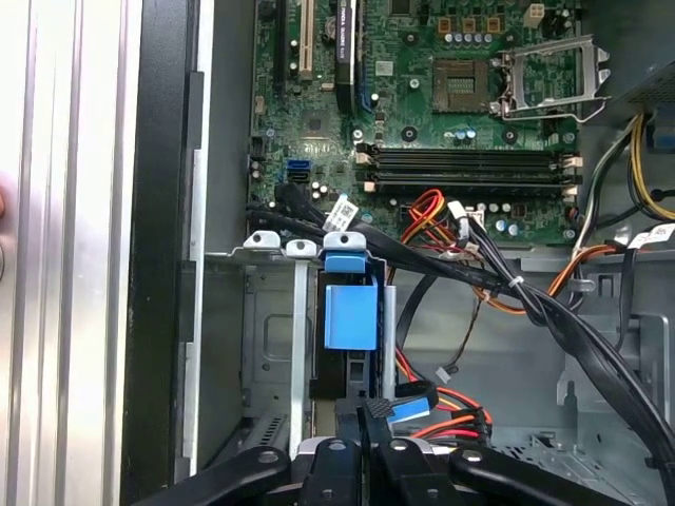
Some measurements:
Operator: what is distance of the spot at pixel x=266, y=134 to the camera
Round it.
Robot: Around 32 centimetres
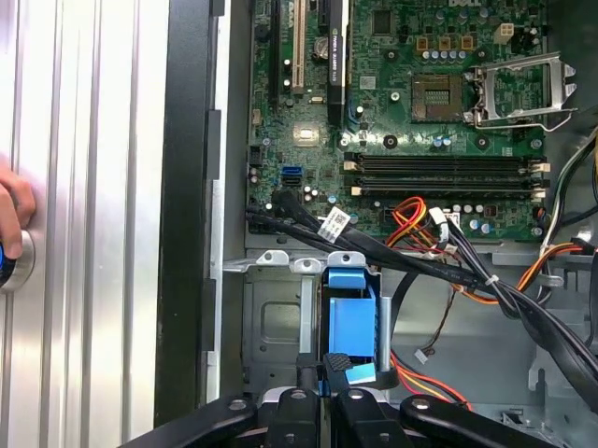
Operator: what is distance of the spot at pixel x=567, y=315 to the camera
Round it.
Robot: Around 25 centimetres
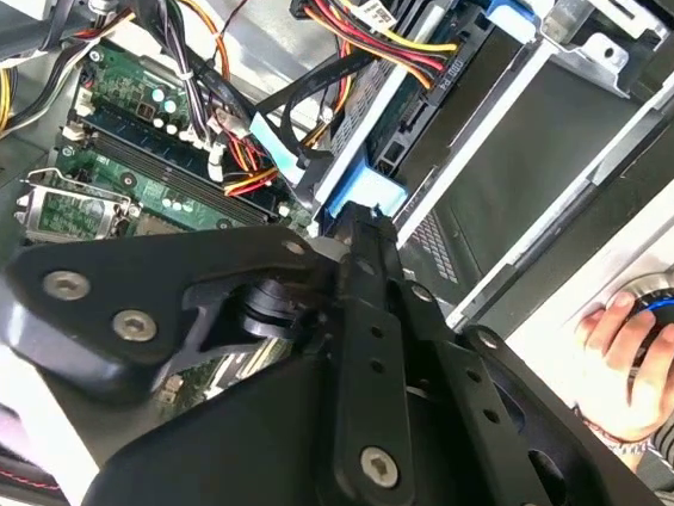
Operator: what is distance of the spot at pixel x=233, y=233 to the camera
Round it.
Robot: Around 10 centimetres
